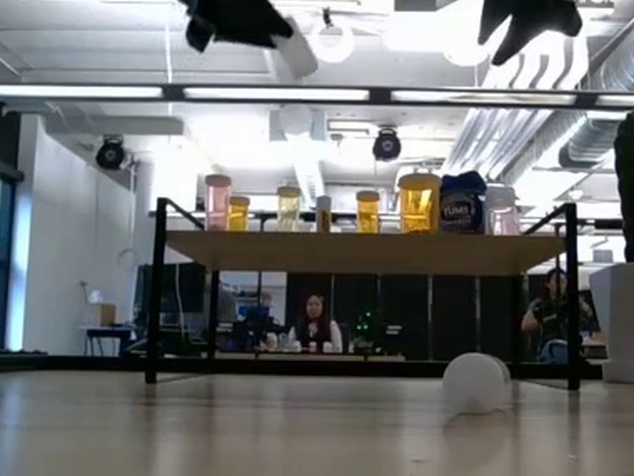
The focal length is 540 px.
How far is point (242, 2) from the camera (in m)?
0.56
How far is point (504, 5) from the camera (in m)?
0.52
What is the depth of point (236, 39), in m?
0.61
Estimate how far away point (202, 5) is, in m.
0.59
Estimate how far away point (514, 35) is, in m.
0.56
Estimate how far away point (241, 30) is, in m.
0.61
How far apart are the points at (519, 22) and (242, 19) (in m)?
0.28
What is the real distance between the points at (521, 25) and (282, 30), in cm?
25.1
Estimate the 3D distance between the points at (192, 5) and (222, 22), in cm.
4.3
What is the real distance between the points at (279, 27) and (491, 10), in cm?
22.2
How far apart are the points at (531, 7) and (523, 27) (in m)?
0.02
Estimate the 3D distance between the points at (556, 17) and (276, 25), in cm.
29.1
